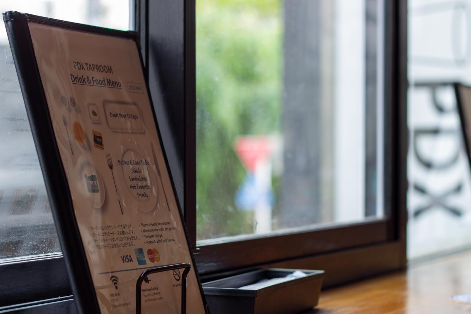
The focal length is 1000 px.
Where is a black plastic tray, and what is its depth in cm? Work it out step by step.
Pixel: (262, 298)
Endpoints: (208, 306), (321, 286)
Size in the image = sqrt((321 - 208)**2 + (306 - 286)**2) = 115 px
Actual size ~ 11.4 cm
Distance = focal length * actual size / size in the image = 1000 * 11.4 / 115 = 99.1 cm
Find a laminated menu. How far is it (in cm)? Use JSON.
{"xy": [103, 176], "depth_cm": 88.2}
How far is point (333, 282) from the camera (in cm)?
131.6
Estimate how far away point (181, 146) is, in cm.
105.0
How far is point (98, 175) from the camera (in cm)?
87.7
